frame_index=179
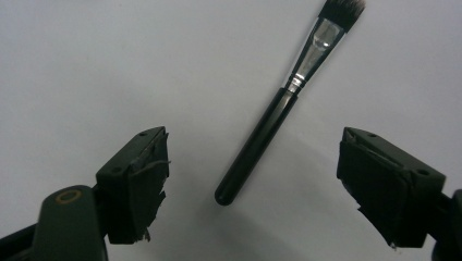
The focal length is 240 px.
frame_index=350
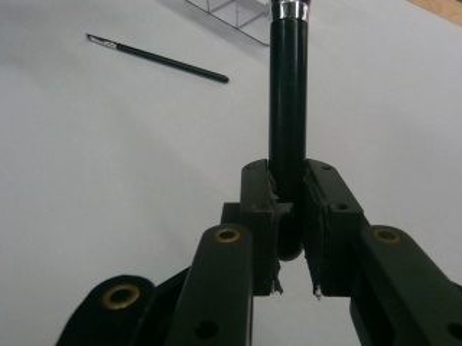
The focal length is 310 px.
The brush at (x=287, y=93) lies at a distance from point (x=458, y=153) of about 215 mm.
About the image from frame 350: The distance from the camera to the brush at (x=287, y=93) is 92 mm.
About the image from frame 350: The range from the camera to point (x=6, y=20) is 328 mm.
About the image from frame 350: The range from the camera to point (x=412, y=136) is 243 mm.
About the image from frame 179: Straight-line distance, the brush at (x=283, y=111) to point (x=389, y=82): 65 mm.
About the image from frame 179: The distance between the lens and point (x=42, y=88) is 148 mm.
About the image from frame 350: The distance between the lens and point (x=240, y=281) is 57 mm.
